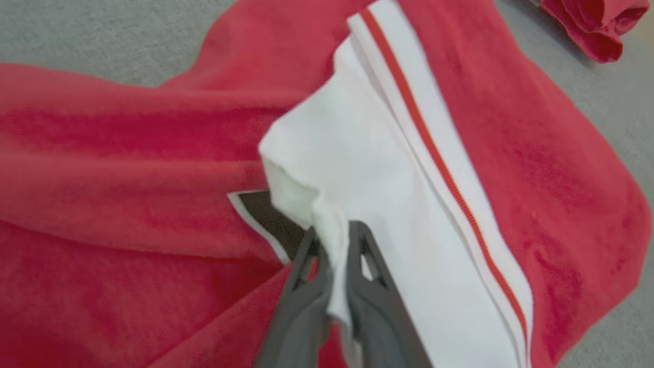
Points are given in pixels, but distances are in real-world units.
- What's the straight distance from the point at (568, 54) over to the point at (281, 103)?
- From the point at (568, 54) to the point at (281, 103) it is 28.4 centimetres.
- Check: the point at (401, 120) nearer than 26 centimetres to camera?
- yes
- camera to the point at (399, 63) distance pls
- Seen from the camera, the point at (399, 63) lies at a depth of 14.3 centimetres.
